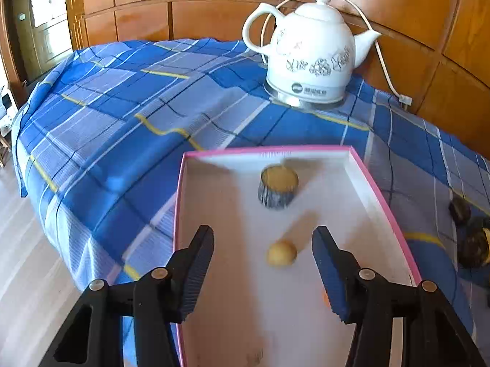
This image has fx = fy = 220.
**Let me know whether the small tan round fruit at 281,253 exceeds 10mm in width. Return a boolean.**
true

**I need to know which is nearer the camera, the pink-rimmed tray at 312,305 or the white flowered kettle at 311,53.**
pink-rimmed tray

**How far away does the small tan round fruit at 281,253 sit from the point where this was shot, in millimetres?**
160

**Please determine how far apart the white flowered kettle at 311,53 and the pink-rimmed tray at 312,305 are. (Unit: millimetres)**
316

